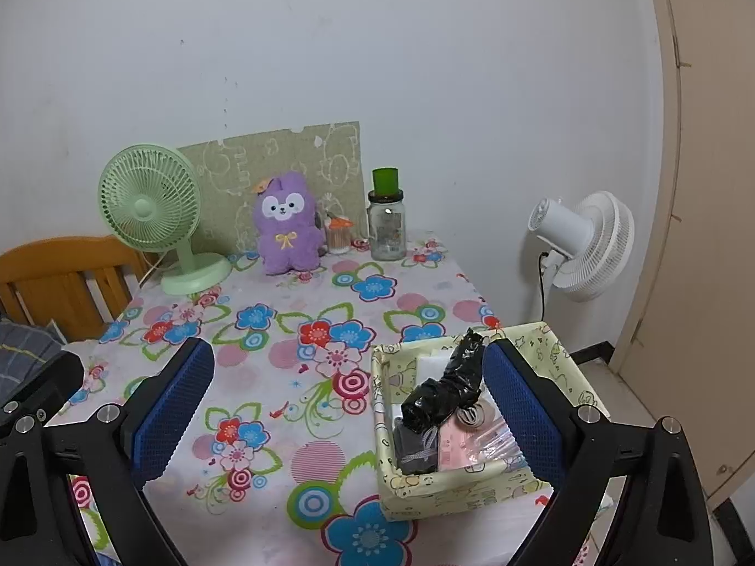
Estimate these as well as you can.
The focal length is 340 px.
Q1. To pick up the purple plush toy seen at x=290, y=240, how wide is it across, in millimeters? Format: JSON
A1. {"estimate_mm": 124}

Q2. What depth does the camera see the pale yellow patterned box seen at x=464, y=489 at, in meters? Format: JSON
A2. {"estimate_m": 0.193}

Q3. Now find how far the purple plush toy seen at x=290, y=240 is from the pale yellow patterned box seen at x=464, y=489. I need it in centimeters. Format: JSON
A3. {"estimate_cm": 56.9}

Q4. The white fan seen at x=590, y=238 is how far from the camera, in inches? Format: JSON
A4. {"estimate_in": 26.2}

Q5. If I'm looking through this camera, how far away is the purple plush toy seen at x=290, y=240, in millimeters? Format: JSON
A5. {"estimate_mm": 689}

